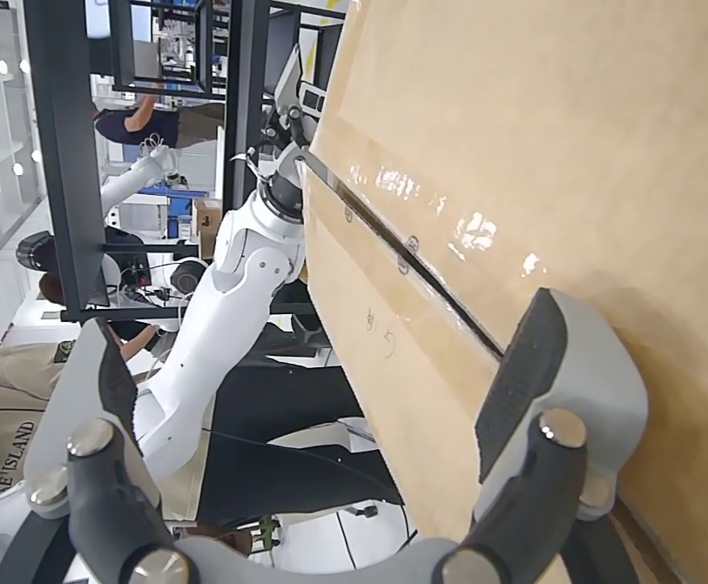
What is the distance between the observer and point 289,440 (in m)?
0.954

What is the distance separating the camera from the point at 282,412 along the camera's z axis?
903 millimetres

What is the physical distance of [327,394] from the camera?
37.05 inches

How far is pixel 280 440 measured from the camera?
0.948 meters

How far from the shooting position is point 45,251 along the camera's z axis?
1537 millimetres

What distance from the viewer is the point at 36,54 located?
0.568 metres

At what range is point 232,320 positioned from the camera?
49.6 cm

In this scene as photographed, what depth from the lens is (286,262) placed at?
47.5 cm

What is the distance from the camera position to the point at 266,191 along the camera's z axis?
43.5cm
